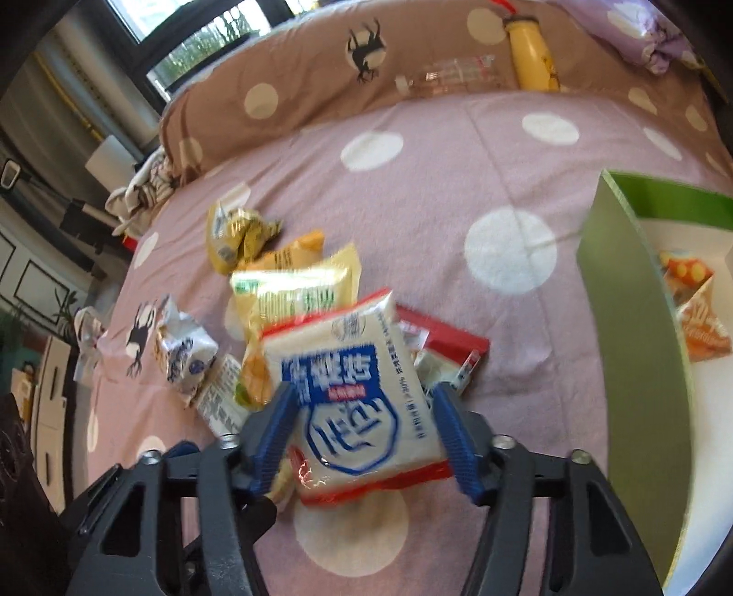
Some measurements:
### Please determine how far apart the white-and-blue packet @ (348,366) and the surface at (287,279) are. Round it. Reply in plain English.
In the real scene, the white-and-blue packet @ (348,366) and the surface at (287,279) are separated by 7 cm, point to point.

### How much distance lies between the surface at (547,431) and the surface at (379,216), point to point? Round it. Reply in plain English.
Measured in 3D, the distance from the surface at (547,431) to the surface at (379,216) is 19 cm.

### Which is nearer to the camera, would you say: the surface at (209,289) or the surface at (374,411)? Reply in plain English.
Out of the surface at (209,289) and the surface at (374,411), closest to the camera is the surface at (374,411).

### Please tell me the depth of the white-and-blue packet @ (348,366) as seen from the camera. Round it. Reply in plain English.
Relative to the camera, the white-and-blue packet @ (348,366) sits at a depth of 12 cm.

### At what distance from the camera does the surface at (379,216) appear? Round it. Reply in plain English.
From the look of it, the surface at (379,216) is 21 cm from the camera.

### I need to know which of the surface at (547,431) and the surface at (287,279) is farther from the camera. Reply in plain English.
Comparing the surface at (287,279) and the surface at (547,431), the more distant object is the surface at (287,279).

